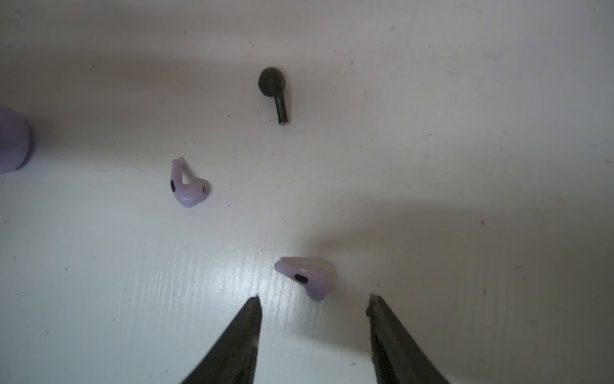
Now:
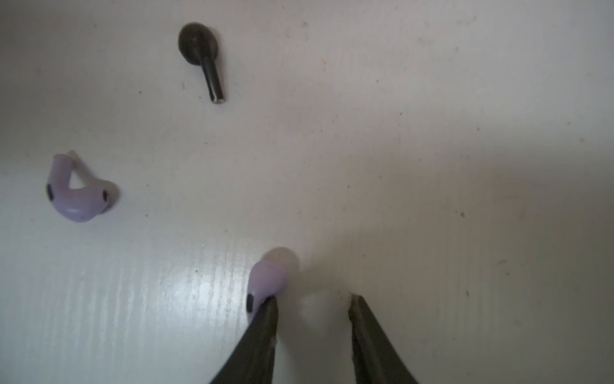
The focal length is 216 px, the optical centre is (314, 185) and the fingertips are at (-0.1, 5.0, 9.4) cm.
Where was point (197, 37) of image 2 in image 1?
[273, 78]
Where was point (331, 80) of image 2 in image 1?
[371, 107]
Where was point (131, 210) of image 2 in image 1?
[219, 201]
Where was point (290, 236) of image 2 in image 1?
[333, 229]
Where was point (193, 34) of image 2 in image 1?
[270, 76]
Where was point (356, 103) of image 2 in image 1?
[391, 126]
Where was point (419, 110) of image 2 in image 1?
[446, 131]
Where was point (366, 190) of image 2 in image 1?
[397, 197]
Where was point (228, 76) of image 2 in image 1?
[291, 104]
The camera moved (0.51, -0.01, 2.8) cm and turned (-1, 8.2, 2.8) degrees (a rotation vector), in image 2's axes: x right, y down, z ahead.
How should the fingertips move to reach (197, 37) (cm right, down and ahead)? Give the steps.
In image 1: (273, 78)
Lens distortion: small
Corrected for the turn = (273, 78) rotated by (1, -8.2, -2.8) degrees = (234, 72)
Parallax in x = 234 - 197 = 37 px
Pixels from centre = 234 - 314 = -80 px
Depth = (focal length * move right - pixels from centre * move ahead) / parallax = (216 * 0.51 - (-80) * 2.8) / 37 = (110.16 - (-224)) / 37 = 334.16 / 37 = 9.0 cm
Right of the camera: about -4.9 cm
Down from the camera: about -5.8 cm
From the fingertips = (right, down, depth) - fingertips = (-4.9, -5.8, 9.0) - (-0.1, 5.0, 9.4) = (-4.8, -10.8, -0.4) cm
Would closing now pinch that exact spot? no
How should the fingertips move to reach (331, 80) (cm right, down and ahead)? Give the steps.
In image 1: (371, 107)
Lens distortion: small
Corrected for the turn = (371, 107) rotated by (1, -8.2, -2.8) degrees = (335, 103)
Parallax in y = 103 - 80 = 23 px
Pixels from centre = 103 - 185 = -82 px
Depth = (focal length * move down - pixels from centre * move ahead) / parallax = (216 * (-0.01) - (-82) * 2.8) / 23 = (-2.16 - (-229.6)) / 23 = 227.44 / 23 = 9.9 cm
Right of the camera: about 0.8 cm
Down from the camera: about -4.5 cm
From the fingertips = (right, down, depth) - fingertips = (0.8, -4.5, 9.9) - (-0.1, 5.0, 9.4) = (0.9, -9.5, 0.5) cm
Would closing now pinch that exact spot? no
